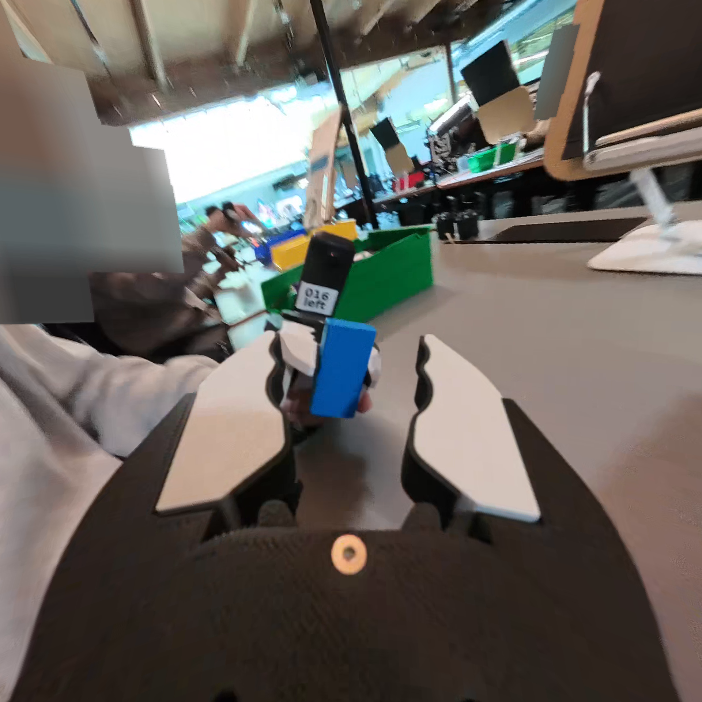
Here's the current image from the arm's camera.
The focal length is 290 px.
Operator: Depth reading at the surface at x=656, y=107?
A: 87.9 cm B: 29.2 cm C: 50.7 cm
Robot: B
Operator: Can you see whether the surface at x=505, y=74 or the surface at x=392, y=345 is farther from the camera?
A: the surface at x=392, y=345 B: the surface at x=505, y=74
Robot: B
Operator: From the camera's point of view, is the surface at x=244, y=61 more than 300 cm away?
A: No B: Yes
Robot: B
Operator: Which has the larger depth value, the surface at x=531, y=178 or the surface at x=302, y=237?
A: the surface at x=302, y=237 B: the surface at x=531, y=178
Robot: B
